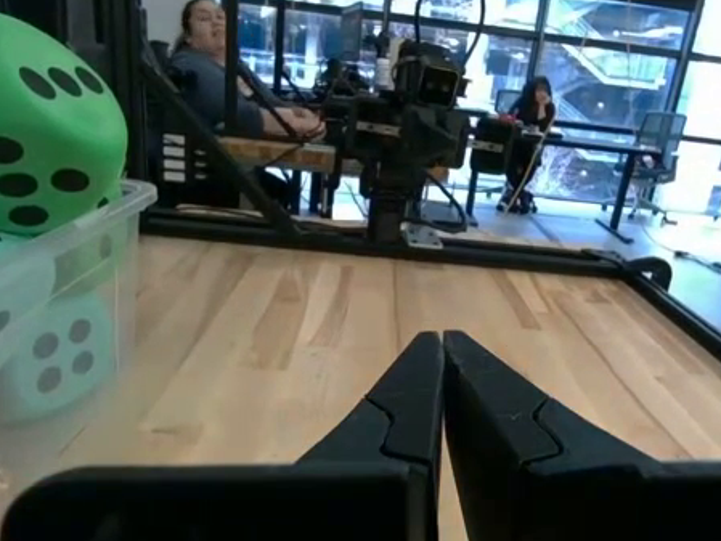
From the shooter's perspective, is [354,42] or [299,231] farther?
[354,42]

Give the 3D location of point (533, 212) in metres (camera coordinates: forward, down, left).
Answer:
(4.801, -0.543, -1.630)

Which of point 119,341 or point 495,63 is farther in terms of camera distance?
point 495,63

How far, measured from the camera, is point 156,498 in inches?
1.38

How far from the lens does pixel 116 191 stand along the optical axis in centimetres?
39.3

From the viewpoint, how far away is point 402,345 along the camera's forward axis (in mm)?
514

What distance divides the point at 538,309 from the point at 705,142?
503.0cm

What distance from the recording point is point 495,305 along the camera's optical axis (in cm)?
62.7

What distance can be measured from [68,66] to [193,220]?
53.5 cm

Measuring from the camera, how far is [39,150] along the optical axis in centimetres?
25.4

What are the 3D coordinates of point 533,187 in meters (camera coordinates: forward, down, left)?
(4.834, -0.789, -1.641)

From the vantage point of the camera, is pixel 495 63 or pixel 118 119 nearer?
pixel 118 119

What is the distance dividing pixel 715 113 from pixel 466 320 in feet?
17.03

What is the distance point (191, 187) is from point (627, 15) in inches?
171.02

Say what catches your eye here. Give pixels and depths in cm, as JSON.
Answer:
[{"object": "bin", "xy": [52, 260], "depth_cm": 29.2}, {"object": "table", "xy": [268, 347], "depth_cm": 49.1}]

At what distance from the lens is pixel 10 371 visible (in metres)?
0.34

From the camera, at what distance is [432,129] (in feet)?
1.77

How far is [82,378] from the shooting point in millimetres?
385
